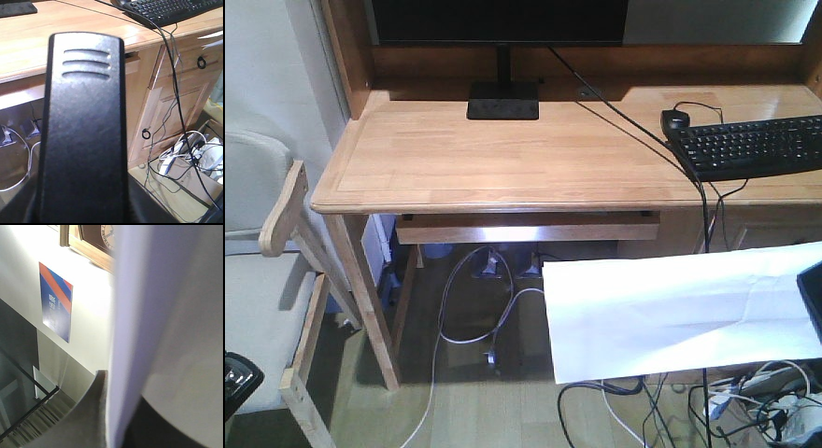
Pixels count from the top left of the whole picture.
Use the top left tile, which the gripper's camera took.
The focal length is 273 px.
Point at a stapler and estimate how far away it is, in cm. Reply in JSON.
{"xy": [83, 128], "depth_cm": 10.0}
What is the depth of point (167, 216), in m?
0.085
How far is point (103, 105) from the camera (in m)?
0.103
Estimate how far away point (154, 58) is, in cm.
93.6
